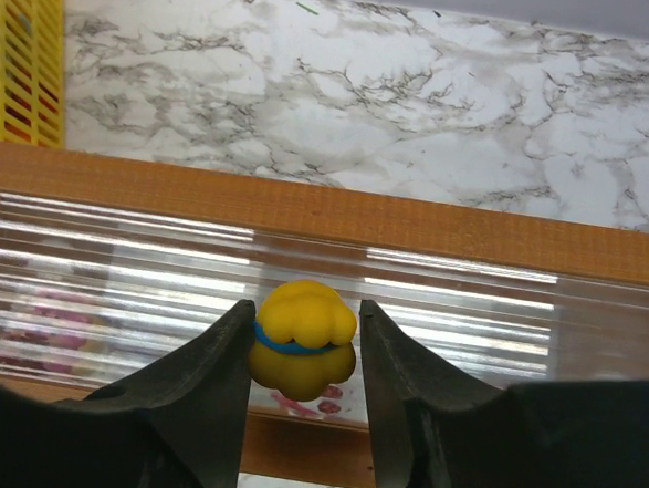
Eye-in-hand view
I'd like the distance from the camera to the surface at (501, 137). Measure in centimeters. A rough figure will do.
It's about 47 centimeters away.

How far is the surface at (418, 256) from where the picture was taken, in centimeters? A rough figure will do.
The depth is 16 centimeters.

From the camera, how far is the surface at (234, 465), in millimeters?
Around 104 millimeters.

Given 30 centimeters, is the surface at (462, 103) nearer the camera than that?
No.

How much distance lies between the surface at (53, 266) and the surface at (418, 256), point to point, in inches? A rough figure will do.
My estimate is 6 inches.

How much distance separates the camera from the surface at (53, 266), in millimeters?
Depth: 170 millimeters.

